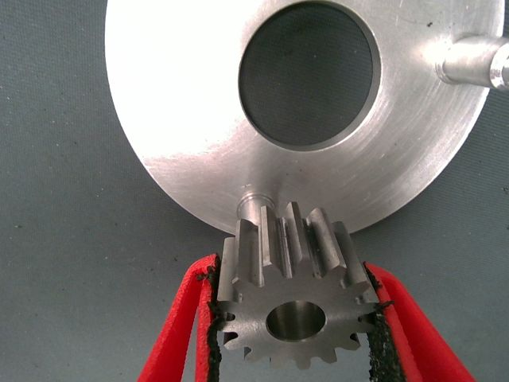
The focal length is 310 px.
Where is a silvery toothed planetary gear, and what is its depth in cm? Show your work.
Location: (297, 296)
Edges: (220, 277), (374, 294)
Span in pixels = sqrt((374 - 220)^2 + (294 - 277)^2) = 155 px
Physical span: about 3.9 cm
Distance = focal length * physical span / span in pixels = 310 * 3.9 / 155 = 7.8 cm
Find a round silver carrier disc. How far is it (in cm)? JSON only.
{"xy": [173, 52], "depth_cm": 9.8}
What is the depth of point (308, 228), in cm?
8.8
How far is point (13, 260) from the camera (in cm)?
13.6
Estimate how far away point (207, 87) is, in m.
0.104
